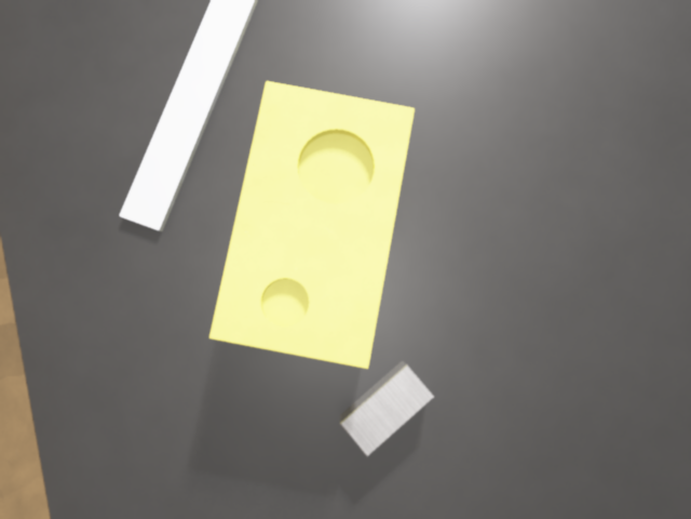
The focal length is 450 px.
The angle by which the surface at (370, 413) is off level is 0°.
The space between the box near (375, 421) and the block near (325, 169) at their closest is 19 mm.
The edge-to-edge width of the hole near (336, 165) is 47 mm.
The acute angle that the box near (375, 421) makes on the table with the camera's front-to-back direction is 47°.
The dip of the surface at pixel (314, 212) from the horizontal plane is 0°.
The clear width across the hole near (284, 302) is 29 mm.
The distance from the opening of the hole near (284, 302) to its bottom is 6 mm.
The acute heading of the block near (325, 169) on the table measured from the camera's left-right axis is 79°.
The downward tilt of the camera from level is 83°.
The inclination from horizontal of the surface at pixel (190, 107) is 0°.
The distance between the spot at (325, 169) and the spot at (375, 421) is 164 mm.
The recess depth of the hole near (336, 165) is 7 mm.
